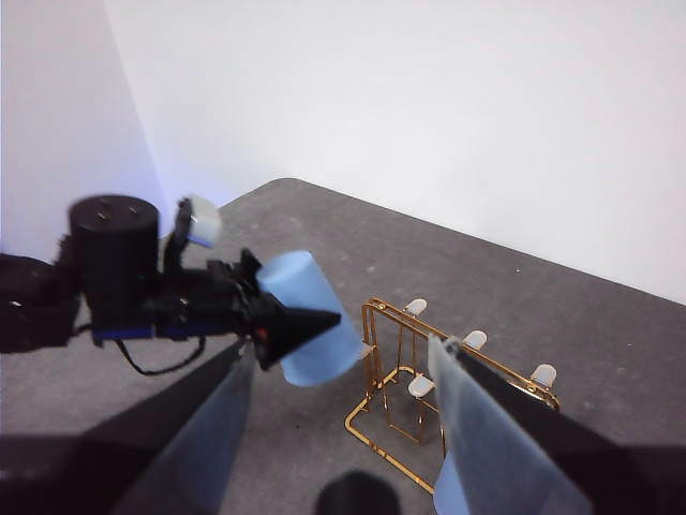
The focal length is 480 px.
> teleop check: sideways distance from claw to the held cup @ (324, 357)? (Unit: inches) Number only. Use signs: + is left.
1.0
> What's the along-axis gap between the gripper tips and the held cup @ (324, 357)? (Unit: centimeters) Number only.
27.9
